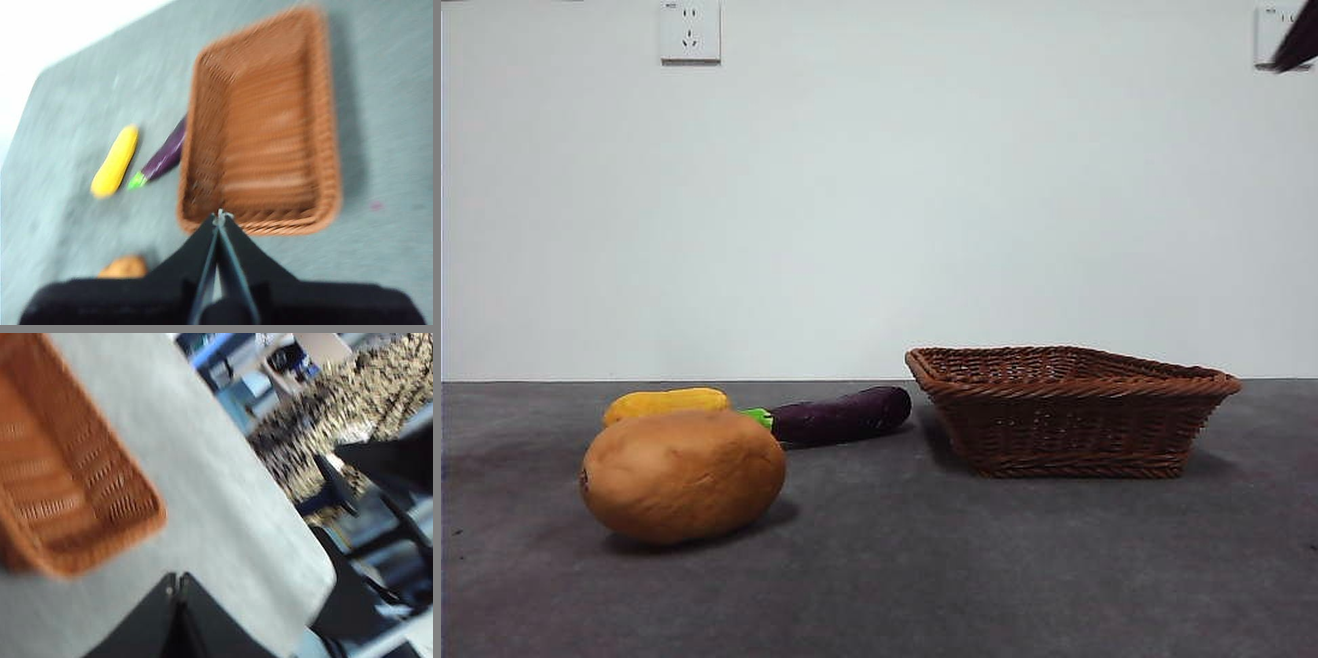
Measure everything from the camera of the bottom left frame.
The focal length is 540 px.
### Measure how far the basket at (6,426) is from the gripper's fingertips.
Distance is 43.9 centimeters.

